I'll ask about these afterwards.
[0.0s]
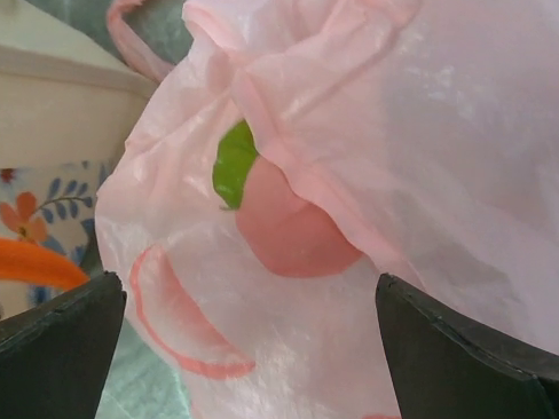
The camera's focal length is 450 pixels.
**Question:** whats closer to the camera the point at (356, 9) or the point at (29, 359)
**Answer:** point at (29, 359)

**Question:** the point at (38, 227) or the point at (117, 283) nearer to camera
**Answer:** point at (117, 283)

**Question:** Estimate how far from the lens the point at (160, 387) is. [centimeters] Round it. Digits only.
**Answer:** 33

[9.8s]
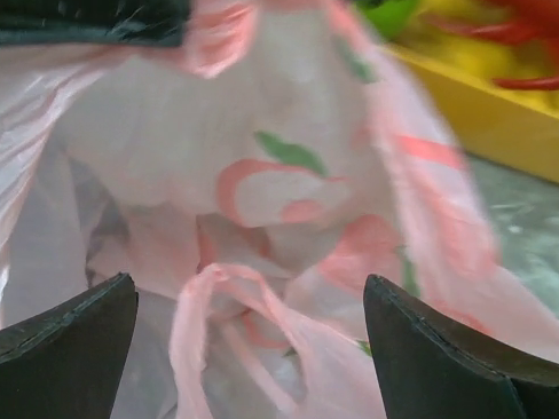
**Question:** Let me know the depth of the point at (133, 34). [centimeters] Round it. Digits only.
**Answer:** 12

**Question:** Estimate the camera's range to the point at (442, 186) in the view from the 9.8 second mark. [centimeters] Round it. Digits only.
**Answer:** 18

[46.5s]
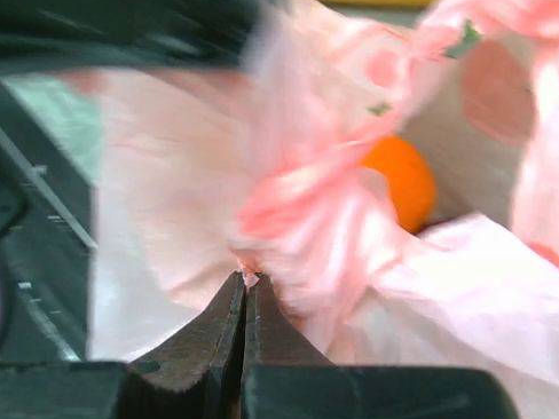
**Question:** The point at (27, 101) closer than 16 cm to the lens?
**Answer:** No

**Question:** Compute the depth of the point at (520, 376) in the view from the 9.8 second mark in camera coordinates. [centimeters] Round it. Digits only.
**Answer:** 7

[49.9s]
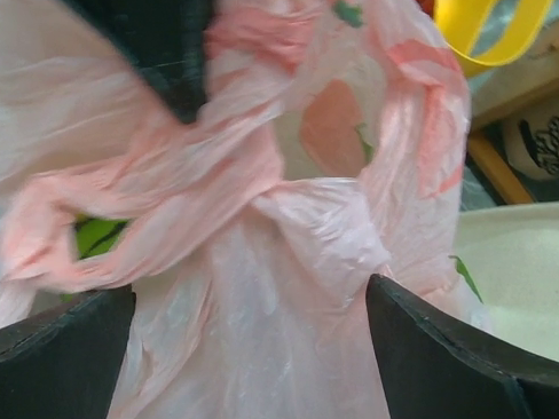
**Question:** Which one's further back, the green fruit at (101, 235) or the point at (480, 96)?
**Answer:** point at (480, 96)

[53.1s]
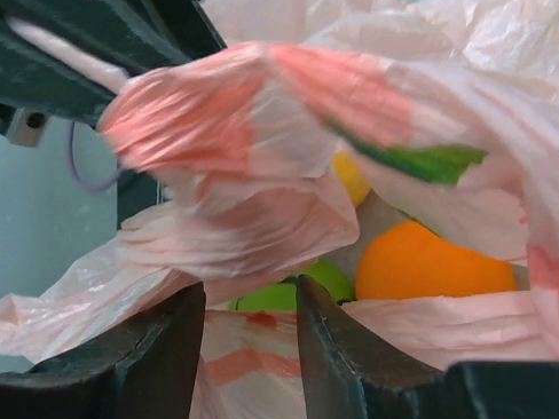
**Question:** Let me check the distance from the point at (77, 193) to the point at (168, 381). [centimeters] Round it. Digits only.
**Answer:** 39

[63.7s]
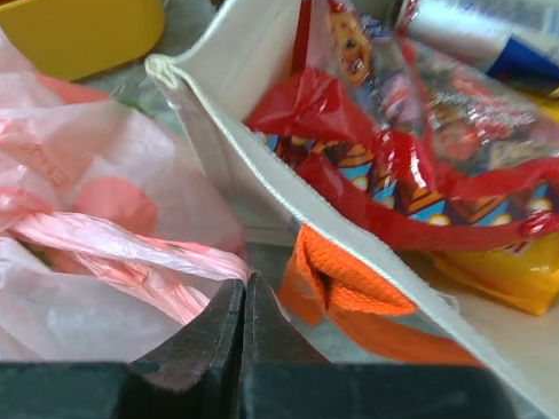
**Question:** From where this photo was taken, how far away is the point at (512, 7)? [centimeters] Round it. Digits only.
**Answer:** 28

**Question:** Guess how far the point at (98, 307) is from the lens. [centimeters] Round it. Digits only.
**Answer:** 16

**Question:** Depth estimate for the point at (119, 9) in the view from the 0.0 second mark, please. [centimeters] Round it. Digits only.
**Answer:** 34

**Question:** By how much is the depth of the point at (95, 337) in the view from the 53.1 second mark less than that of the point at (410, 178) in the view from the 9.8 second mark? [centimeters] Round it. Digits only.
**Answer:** 9

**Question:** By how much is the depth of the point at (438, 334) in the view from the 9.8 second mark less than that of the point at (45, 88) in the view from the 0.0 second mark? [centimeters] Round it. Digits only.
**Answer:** 13

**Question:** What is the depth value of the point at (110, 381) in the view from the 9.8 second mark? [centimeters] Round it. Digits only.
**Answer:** 12

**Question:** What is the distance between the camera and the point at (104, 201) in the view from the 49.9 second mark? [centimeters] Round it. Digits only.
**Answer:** 13

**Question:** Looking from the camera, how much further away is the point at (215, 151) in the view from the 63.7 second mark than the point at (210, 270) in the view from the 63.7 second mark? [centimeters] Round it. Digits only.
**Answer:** 4

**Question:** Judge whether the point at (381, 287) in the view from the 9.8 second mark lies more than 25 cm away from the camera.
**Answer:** No

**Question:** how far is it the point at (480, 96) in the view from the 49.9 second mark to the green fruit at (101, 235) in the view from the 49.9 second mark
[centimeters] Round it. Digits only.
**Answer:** 39

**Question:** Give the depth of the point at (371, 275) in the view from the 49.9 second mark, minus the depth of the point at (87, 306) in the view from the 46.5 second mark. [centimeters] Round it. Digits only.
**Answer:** -21

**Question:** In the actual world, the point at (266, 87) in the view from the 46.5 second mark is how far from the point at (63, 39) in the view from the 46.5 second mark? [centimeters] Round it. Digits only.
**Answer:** 6

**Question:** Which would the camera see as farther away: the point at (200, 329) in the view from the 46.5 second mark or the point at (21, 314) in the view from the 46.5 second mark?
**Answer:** point at (21, 314) in the view from the 46.5 second mark

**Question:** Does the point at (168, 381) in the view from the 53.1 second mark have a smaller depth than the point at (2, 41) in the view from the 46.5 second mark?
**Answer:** No

